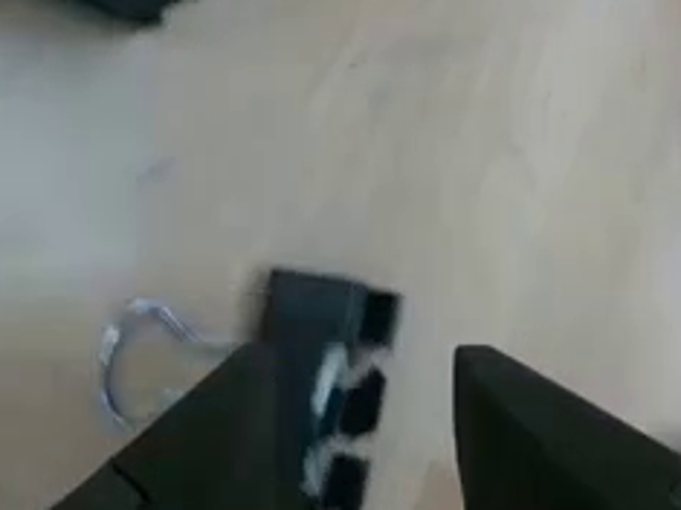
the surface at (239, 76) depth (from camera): 5 in.
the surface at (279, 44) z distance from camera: 5 in.
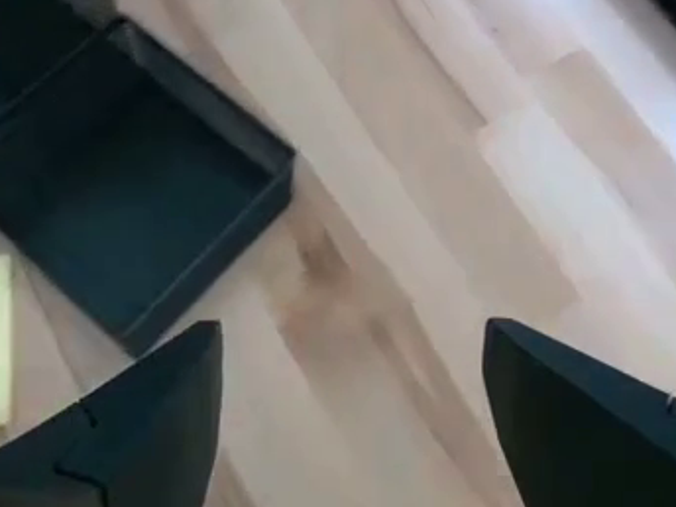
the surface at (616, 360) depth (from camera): 12 in.
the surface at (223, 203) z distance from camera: 12 in.
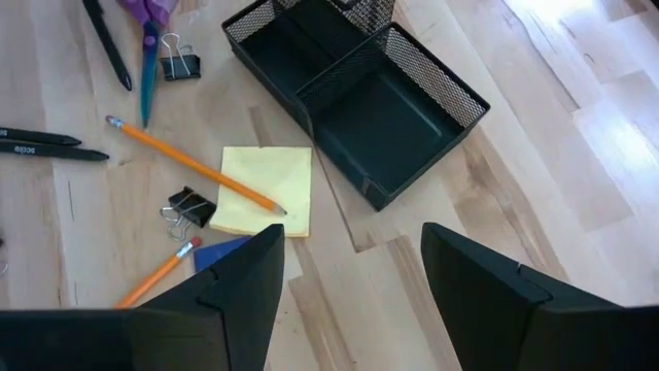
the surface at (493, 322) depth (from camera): 3 in.
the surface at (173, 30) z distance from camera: 13 in.
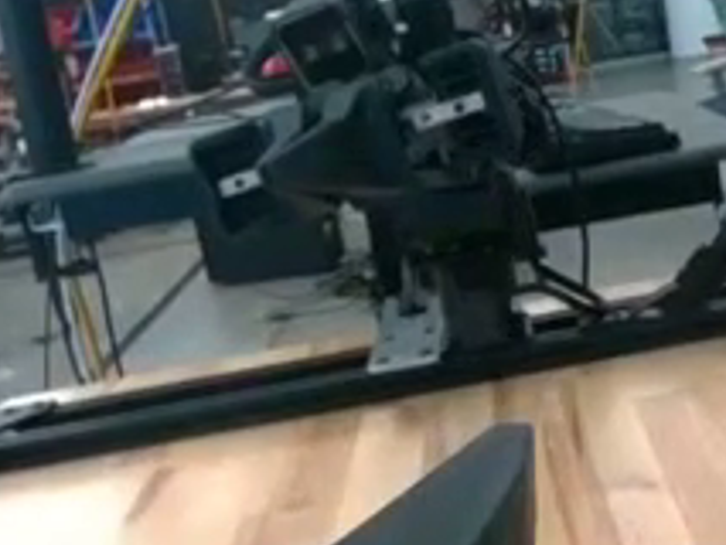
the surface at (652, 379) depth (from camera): 27 in.
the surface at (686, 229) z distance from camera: 45 in.
